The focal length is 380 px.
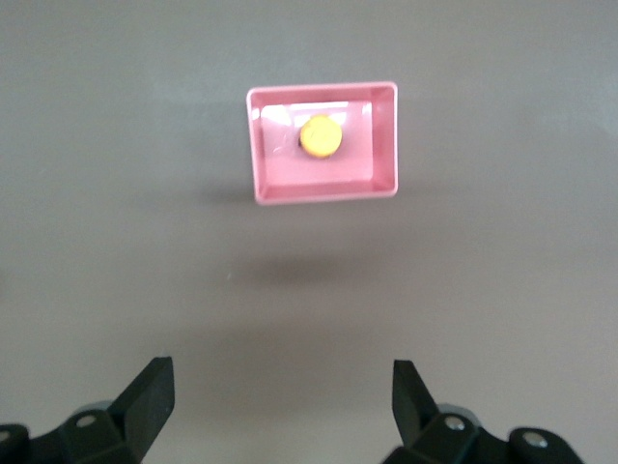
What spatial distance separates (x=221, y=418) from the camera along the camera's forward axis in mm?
498

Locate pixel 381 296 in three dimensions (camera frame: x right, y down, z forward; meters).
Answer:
(0.090, 0.080, 0.478)

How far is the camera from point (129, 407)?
0.114 meters

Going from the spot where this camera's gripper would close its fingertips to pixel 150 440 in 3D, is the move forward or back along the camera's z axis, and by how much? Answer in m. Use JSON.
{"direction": "back", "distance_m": 0.036}

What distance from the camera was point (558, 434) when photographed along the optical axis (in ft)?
1.806

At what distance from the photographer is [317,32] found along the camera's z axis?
0.403 metres

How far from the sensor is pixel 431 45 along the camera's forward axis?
41.6 centimetres

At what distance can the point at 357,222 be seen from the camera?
17.89 inches

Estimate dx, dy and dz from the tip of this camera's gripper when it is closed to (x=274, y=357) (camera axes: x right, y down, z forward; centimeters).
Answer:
(-3.7, 10.1, 32.1)

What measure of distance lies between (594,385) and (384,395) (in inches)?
12.22

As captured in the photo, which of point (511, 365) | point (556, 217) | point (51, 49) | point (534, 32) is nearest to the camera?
point (51, 49)

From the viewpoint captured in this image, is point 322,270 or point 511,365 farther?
point 511,365

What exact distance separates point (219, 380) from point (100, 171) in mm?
294

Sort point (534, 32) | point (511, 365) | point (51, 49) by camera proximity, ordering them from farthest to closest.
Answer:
1. point (511, 365)
2. point (534, 32)
3. point (51, 49)

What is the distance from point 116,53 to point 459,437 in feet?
1.488

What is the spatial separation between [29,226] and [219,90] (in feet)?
0.877

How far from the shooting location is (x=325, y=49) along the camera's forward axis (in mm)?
408

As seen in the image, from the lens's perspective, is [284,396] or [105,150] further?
[284,396]

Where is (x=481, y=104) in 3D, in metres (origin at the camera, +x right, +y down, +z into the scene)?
(0.199, -0.151, 0.435)

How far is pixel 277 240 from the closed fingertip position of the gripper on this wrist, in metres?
0.293

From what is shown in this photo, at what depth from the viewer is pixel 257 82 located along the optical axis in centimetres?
41.0

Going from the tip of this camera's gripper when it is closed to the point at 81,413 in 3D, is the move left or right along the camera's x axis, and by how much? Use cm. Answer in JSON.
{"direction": "left", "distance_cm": 5.7}

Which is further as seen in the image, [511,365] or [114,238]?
[511,365]

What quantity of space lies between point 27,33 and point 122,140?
5.29 inches

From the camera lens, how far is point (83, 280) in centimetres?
44.2

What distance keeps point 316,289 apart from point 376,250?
0.291 feet

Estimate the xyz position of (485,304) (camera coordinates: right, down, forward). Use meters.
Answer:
(0.230, 0.093, 0.493)
